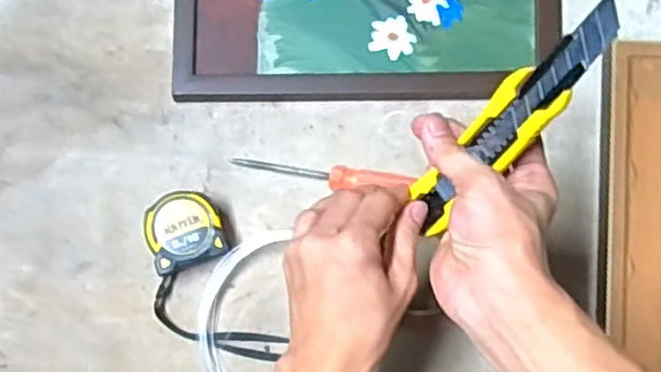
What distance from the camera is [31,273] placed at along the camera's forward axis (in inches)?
23.83

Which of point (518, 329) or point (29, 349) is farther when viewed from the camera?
point (29, 349)

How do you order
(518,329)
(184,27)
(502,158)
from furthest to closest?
(184,27) → (502,158) → (518,329)

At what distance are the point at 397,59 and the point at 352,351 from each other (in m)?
0.33

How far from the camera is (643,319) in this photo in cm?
59.9

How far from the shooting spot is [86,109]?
640 mm

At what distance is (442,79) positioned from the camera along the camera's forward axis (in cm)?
64.6

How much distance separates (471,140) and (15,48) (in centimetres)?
46.7

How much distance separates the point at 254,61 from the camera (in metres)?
0.64

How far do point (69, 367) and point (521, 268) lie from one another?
0.42 metres

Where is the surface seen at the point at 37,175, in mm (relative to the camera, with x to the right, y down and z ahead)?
(-278, -11, 624)

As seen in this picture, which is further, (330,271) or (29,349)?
(29,349)

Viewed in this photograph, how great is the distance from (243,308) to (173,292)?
2.56 inches

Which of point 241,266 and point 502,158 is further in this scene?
point 241,266

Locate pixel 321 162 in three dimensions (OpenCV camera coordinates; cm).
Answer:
(-1.0, -2.0, 63.8)

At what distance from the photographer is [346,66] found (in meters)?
0.64

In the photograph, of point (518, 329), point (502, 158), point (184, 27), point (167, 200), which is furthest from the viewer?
point (184, 27)

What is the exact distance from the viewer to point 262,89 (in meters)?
0.64

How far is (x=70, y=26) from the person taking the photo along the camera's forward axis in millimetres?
657

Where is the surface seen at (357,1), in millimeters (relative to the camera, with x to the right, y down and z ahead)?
(21, -164, 653)

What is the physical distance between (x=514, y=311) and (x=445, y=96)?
0.32m

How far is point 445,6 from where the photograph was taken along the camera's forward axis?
652 millimetres

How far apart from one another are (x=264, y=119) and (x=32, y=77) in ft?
0.76
